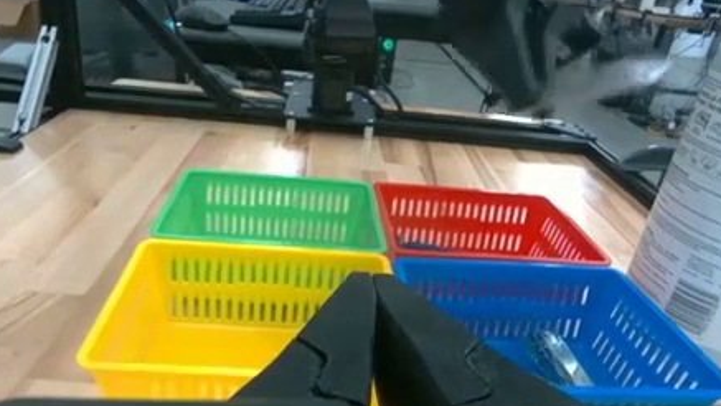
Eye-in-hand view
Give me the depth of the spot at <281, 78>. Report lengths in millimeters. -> 1040
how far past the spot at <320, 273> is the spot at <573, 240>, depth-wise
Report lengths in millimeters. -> 70
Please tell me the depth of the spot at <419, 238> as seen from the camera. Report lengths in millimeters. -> 457
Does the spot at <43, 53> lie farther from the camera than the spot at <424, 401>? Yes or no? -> Yes.
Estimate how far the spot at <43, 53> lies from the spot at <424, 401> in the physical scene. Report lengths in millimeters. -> 752
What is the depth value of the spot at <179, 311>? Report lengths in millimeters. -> 334
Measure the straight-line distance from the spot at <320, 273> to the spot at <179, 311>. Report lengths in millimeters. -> 94
